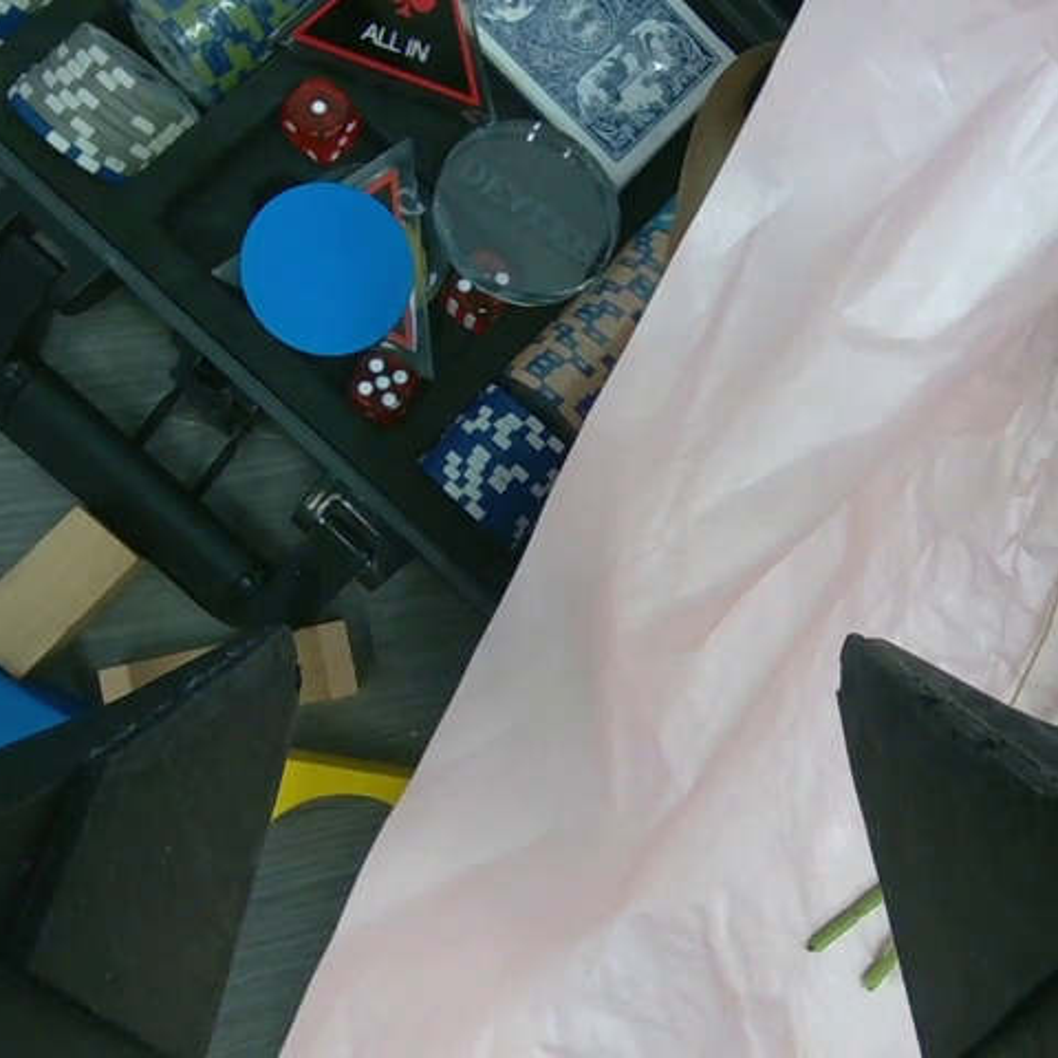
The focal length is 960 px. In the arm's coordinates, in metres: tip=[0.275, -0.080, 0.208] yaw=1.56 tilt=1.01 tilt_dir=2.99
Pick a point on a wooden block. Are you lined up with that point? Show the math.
Wooden block: at (65, 578)
Where the gripper would land if lowered vertically: (496, 647)
Gap right in the picture ≈ -0.118 m
Gap up in the picture ≈ 0.021 m
Picture right, in the arm's axes = (cos(yaw), sin(yaw)) = (cos(1.56), sin(1.56)) = (0.011, 1.000)
Picture up, in the arm's axes = (-sin(yaw), cos(yaw)) = (-1.000, 0.011)
Move = gap right · picture right + gap up · picture up = -0.118 · (0.011, 1.000) + 0.021 · (-1.000, 0.011) = (-0.022, -0.118) m
New position = tip + move = (0.275, -0.080) + (-0.022, -0.118) = (0.253, -0.198) m
Distance to move = √((-0.022)² + (-0.118)²) = 0.120 m
Lined up (within 0.02 m)? 0.120 ≥ 0.02, so no
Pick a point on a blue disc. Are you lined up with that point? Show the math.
Blue disc: at (325, 258)
Where the gripper would land if lowered vertically: (496, 647)
Gap right in the picture ≈ -0.043 m
Gap up in the picture ≈ 0.113 m
Picture right, in the arm's axes = (cos(yaw), sin(yaw)) = (cos(1.56), sin(1.56)) = (0.011, 1.000)
Picture up, in the arm's axes = (-sin(yaw), cos(yaw)) = (-1.000, 0.011)
Move = gap right · picture right + gap up · picture up = -0.043 · (0.011, 1.000) + 0.113 · (-1.000, 0.011) = (-0.113, -0.042) m
New position = tip + move = (0.275, -0.080) + (-0.113, -0.042) = (0.162, -0.122) m
Distance to move = √((-0.113)² + (-0.042)²) = 0.121 m
Lined up (within 0.02 m)? 0.121 ≥ 0.02, so no
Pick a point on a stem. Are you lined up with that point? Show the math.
Stem: at (851, 913)
Where the gripper would land if lowered vertically: (496, 647)
Gap right in the picture ≈ 0.156 m
Gap up in the picture ≈ -0.102 m
Picture right, in the arm's axes = (cos(yaw), sin(yaw)) = (cos(1.56), sin(1.56)) = (0.011, 1.000)
Picture up, in the arm's axes = (-sin(yaw), cos(yaw)) = (-1.000, 0.011)
Move = gap right · picture right + gap up · picture up = 0.156 · (0.011, 1.000) + (-0.102) · (-1.000, 0.011) = (0.104, 0.155) m
New position = tip + move = (0.275, -0.080) + (0.104, 0.155) = (0.379, 0.075) m
Distance to move = √(0.104² + 0.155²) = 0.187 m
Lined up (within 0.02 m)? 0.187 ≥ 0.02, so no
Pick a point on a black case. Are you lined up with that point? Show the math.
Black case: at (78, 232)
Where the gripper would land if lowered vertically: (496, 647)
Gap right in the picture ≈ -0.112 m
Gap up in the picture ≈ 0.118 m
Picture right, in the arm's axes = (cos(yaw), sin(yaw)) = (cos(1.56), sin(1.56)) = (0.011, 1.000)
Picture up, in the arm's axes = (-sin(yaw), cos(yaw)) = (-1.000, 0.011)
Move = gap right · picture right + gap up · picture up = -0.112 · (0.011, 1.000) + 0.118 · (-1.000, 0.011) = (-0.119, -0.111) m
New position = tip + move = (0.275, -0.080) + (-0.119, -0.111) = (0.156, -0.191) m
Distance to move = √((-0.119)² + (-0.111)²) = 0.163 m
Lined up (within 0.02 m)? 0.163 ≥ 0.02, so no
